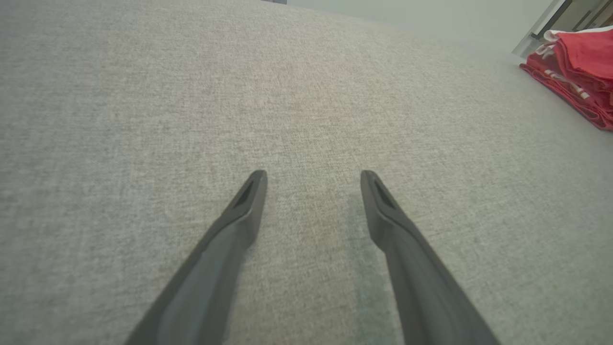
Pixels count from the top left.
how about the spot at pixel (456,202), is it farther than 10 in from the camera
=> no
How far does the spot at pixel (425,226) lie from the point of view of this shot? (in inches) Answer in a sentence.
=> That's 4.4 in.
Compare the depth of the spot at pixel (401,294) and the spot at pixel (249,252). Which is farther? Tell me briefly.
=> The spot at pixel (249,252).
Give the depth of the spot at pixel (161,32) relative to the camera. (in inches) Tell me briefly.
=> Somewhere near 6.5 in.
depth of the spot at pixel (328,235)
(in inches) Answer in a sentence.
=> The camera is 3.9 in from the spot at pixel (328,235).
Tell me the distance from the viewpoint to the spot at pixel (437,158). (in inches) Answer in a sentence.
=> It's roughly 5.7 in from the lens.
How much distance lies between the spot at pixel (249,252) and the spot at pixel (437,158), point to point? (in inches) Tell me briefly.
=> Roughly 4.9 in.
